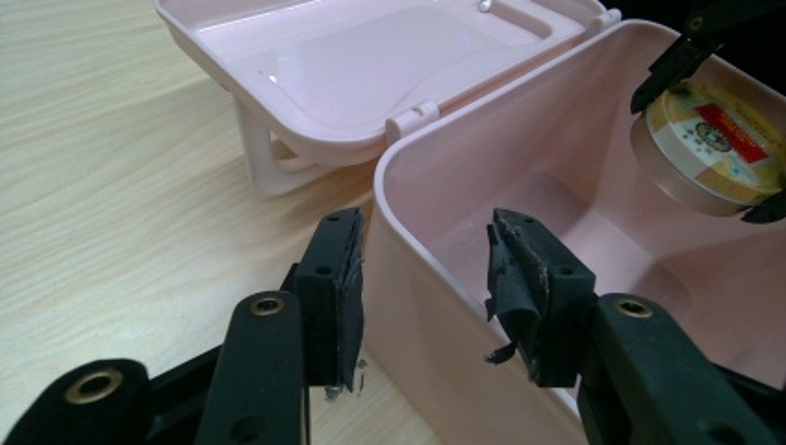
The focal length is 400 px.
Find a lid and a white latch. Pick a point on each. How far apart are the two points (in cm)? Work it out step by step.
Lid: pixel (718, 143), depth ≈ 18.4 cm
White latch: pixel (421, 115), depth ≈ 14.4 cm
Gap across the image ≈ 14.0 cm
Depth gap = 18.4 - 14.4 = 4.0 cm
Straight-line distance = √(gap across the image² + depth gap²) = √(14.0² + 4.0²) = 14.6 cm
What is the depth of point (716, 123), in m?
0.19
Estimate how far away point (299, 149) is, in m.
0.15
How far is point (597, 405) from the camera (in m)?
0.07
